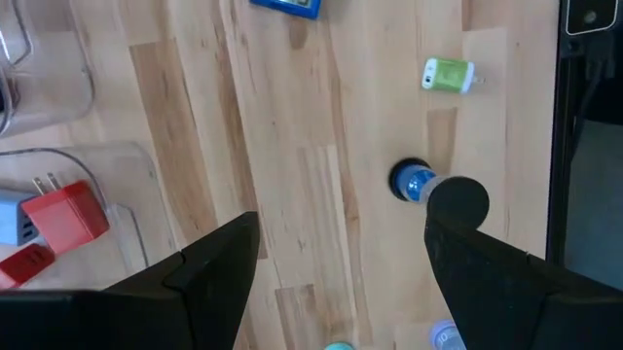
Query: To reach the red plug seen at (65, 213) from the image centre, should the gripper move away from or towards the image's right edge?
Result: away from
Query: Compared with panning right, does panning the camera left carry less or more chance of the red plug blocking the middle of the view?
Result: more
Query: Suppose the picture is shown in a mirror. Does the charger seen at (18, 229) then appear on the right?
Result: yes
